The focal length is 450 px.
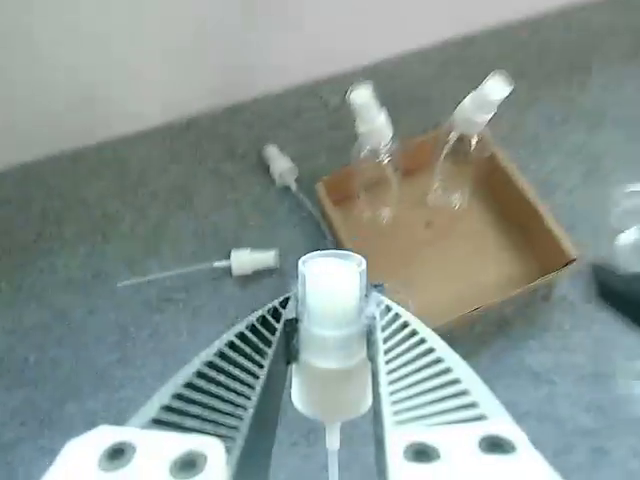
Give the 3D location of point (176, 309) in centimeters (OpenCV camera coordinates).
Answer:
(-12.3, 6.0, 38.8)

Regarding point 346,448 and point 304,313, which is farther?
point 346,448

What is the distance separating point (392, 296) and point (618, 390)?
0.577 ft

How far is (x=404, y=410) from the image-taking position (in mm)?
86

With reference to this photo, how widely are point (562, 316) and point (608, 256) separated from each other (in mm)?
69

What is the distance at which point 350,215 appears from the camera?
1.348 feet

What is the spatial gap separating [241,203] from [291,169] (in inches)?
2.27

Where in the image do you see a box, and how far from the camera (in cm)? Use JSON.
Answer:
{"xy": [460, 240], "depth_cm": 39.1}

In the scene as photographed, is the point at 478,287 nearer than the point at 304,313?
No

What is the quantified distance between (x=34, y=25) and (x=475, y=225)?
1.324 ft

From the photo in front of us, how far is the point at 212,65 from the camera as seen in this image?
0.44 m

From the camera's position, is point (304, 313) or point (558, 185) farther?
point (558, 185)

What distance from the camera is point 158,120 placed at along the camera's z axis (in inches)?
18.86

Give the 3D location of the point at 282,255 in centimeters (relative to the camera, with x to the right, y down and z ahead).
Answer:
(-3.4, 1.4, 40.1)

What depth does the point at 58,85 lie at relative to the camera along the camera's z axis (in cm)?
41.6

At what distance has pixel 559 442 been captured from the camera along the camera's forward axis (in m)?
0.32

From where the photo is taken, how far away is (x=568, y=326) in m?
0.35

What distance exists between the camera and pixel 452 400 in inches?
3.45
